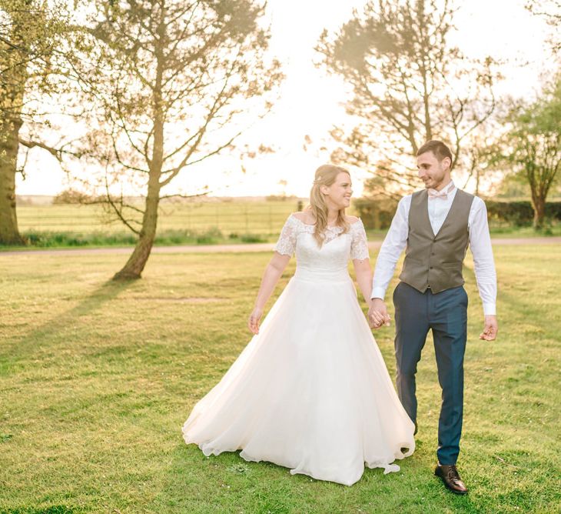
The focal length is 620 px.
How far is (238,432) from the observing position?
4.86 meters

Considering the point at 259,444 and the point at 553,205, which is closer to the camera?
the point at 259,444

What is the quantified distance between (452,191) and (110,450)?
341 cm

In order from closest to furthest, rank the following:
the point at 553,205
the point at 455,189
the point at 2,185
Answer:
the point at 455,189 < the point at 2,185 < the point at 553,205

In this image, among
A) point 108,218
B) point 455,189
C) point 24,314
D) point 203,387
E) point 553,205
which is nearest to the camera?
point 455,189

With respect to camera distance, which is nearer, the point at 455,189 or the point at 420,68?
the point at 455,189

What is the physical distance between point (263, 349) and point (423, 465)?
152 cm

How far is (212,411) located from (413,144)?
13678 millimetres

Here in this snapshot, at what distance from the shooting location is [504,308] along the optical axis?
1198 cm

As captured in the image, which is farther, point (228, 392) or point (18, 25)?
point (18, 25)

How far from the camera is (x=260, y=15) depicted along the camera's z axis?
1393 cm

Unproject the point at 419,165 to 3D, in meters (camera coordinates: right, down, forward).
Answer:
(0.99, -0.65, 4.44)

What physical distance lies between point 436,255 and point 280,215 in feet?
149

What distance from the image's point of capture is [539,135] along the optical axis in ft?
117

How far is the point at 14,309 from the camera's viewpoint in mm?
11586

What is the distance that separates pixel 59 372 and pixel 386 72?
40.8ft

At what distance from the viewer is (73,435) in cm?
553

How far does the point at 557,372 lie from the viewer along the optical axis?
794cm

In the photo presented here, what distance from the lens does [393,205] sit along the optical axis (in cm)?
2067

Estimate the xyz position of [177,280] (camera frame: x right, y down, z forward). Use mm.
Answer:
(-2519, 571, 15172)

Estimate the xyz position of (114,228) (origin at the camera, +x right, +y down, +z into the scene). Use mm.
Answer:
(-9444, -1643, 35500)

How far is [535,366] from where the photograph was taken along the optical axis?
8.14 meters

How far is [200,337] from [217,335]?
0.99 feet
